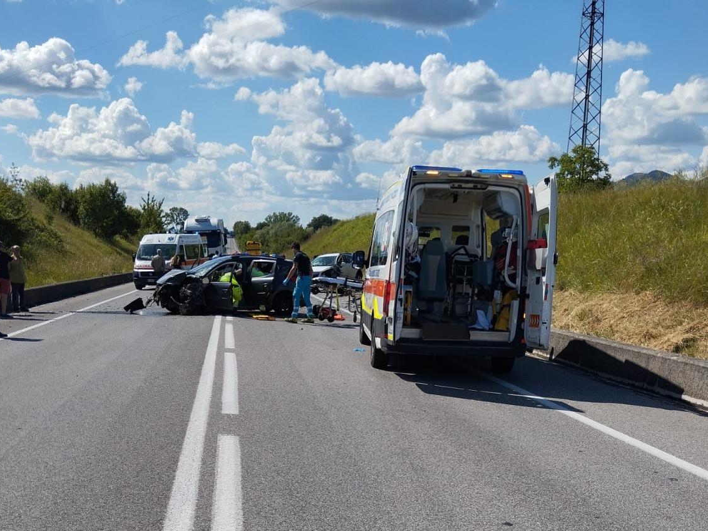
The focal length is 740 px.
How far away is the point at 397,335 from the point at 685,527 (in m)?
5.26

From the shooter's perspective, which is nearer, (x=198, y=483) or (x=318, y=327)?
(x=198, y=483)

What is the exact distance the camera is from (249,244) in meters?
63.6

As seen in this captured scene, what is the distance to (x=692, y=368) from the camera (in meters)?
8.93

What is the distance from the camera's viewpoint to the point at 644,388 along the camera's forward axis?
975 cm

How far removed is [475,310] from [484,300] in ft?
1.14

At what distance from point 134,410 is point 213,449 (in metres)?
1.73

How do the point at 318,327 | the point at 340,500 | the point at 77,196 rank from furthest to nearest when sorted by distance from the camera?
the point at 77,196 → the point at 318,327 → the point at 340,500

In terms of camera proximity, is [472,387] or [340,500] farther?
[472,387]

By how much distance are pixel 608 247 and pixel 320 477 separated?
13748 millimetres

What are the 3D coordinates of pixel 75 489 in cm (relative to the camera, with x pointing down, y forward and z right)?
(143, 474, -178)

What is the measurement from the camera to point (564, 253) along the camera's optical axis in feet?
64.4

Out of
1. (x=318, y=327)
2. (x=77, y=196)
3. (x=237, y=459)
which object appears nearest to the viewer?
(x=237, y=459)

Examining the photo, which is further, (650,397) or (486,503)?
(650,397)

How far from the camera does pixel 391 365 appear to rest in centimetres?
1120

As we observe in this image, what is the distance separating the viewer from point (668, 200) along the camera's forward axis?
18883 millimetres

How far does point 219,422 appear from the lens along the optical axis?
22.2 ft

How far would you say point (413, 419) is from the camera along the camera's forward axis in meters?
7.25

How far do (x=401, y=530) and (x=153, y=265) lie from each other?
24.1 metres

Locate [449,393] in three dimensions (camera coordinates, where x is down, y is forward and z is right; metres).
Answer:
(1.53, 8.90, 1.14)

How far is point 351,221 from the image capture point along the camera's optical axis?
73188 millimetres

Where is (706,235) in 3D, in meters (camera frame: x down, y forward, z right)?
(-0.64, 15.74, 7.42)

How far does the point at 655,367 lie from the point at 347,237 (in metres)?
58.0
